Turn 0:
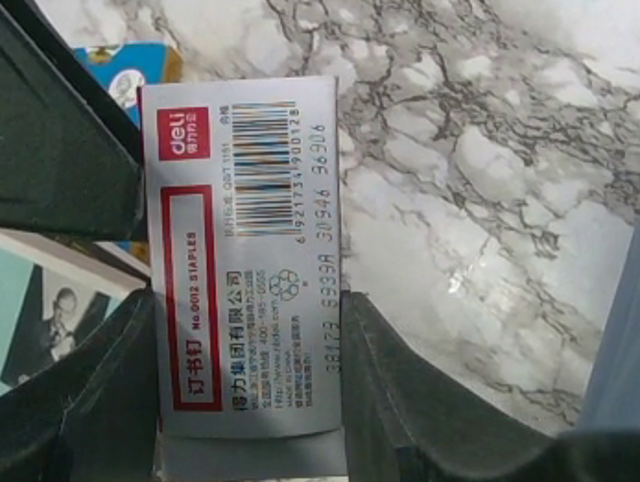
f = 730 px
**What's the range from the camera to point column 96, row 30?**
42.4 centimeters

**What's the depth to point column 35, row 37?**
15.8 centimeters

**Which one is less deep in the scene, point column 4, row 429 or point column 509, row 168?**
point column 4, row 429

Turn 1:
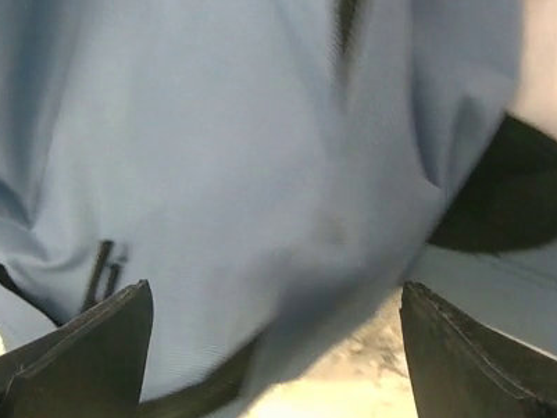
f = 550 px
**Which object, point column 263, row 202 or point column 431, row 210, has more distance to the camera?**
point column 263, row 202

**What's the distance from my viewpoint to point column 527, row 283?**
17.4 centimeters

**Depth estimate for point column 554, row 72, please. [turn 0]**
32.0 centimeters

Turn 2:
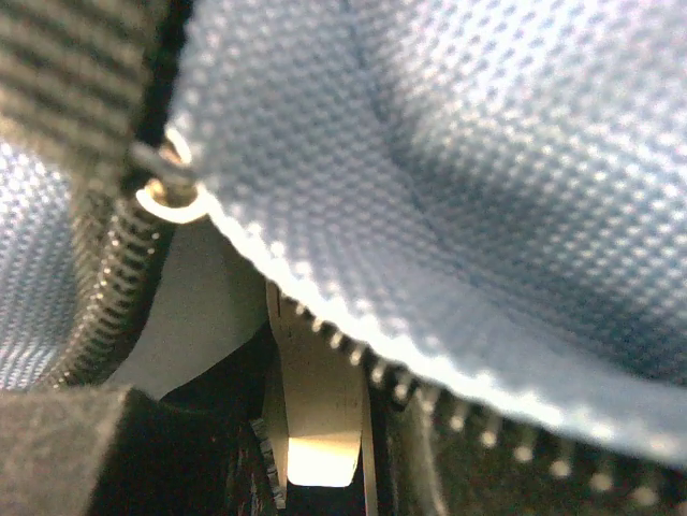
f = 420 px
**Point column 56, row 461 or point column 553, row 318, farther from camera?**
point column 553, row 318

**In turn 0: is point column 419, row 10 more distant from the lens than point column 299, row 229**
yep

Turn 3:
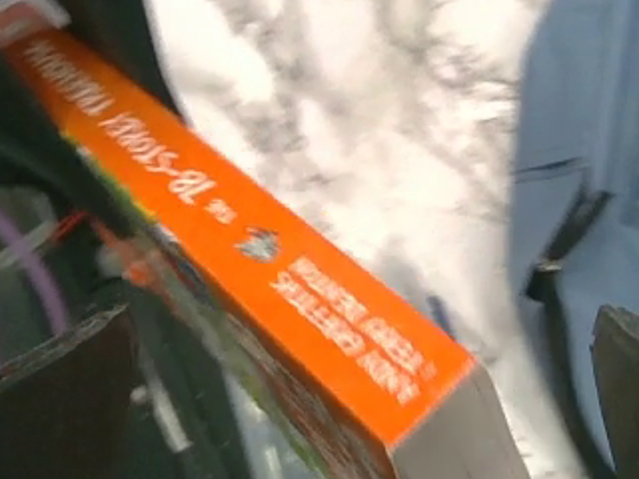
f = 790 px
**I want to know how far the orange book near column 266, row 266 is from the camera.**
16.2 centimeters

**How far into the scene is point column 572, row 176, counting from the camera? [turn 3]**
42.0 centimeters

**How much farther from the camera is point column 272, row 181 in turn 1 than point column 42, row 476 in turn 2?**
17.3 centimeters

